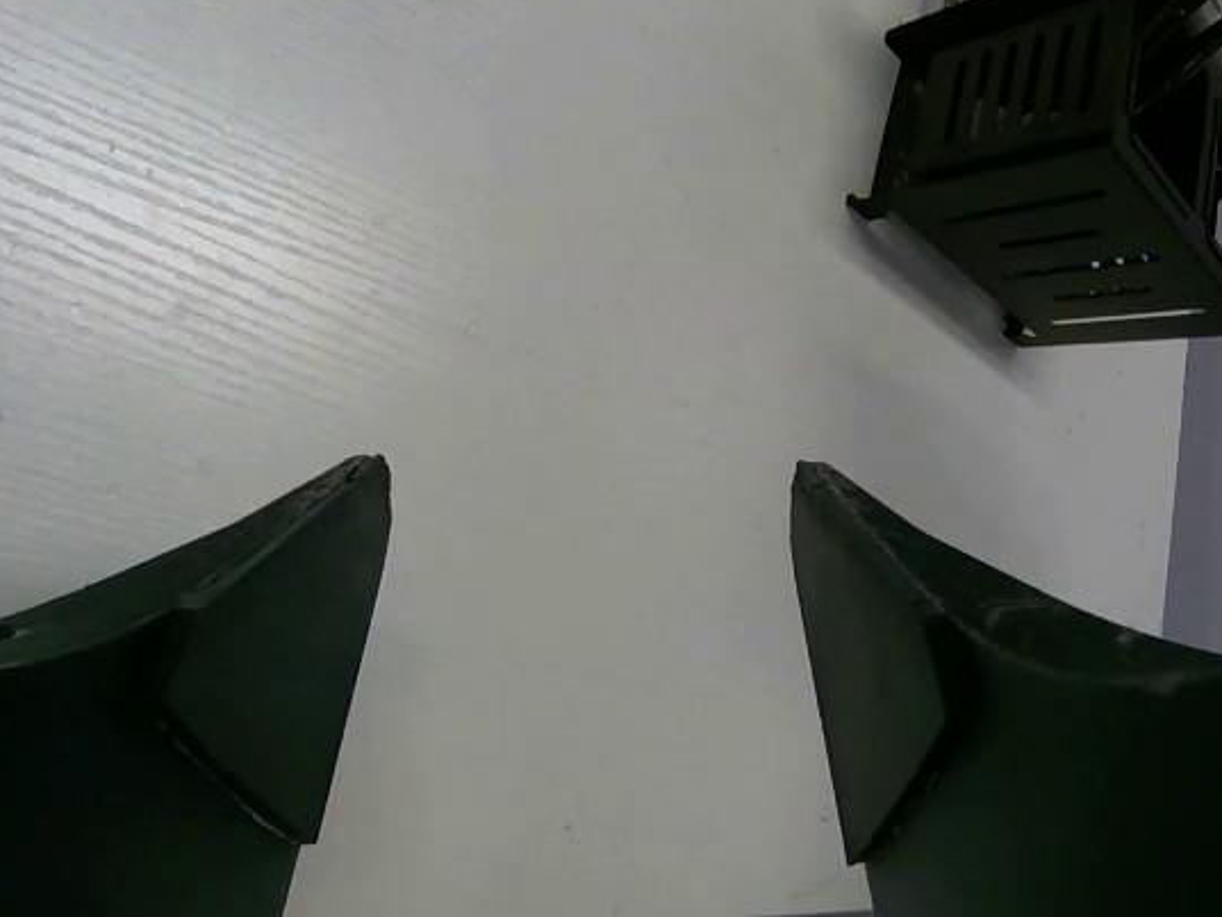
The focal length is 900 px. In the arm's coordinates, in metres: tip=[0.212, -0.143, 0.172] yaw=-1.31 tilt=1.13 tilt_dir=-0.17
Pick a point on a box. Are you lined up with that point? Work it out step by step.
Box: pixel (1091, 224)
Spot straight below the gripper: (253, 462)
Gap right in the image ≈ 0.332 m
Gap up in the image ≈ 0.108 m
Image right, in the arm's axes = (cos(yaw), sin(yaw)) = (cos(-1.31), sin(-1.31)) = (0.258, -0.966)
Image up, in the arm's axes = (-sin(yaw), cos(yaw)) = (0.966, 0.258)
Move = gap right × image right + gap up × image up = 0.332 × (0.258, -0.966) + 0.108 × (0.966, 0.258) = (0.190, -0.293) m
Goal = tip + move = (0.212, -0.143) + (0.190, -0.293) = (0.402, -0.436) m
Distance to move = √(0.190² + (-0.293)²) = 0.349 m
Lined up (within 0.02 m)? 0.349 ≥ 0.02, so no
